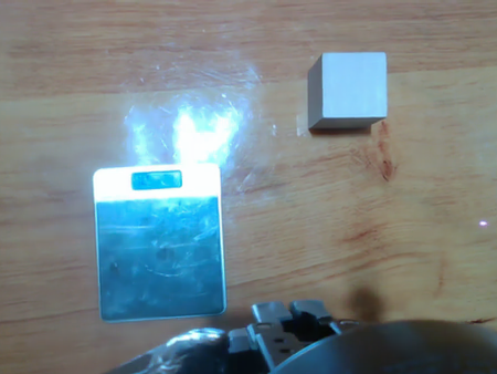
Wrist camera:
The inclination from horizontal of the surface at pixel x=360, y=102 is 2°.
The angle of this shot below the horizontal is 83°.
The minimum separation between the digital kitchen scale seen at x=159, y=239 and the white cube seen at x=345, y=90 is 8.2 centimetres.
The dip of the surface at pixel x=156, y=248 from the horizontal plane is 2°.
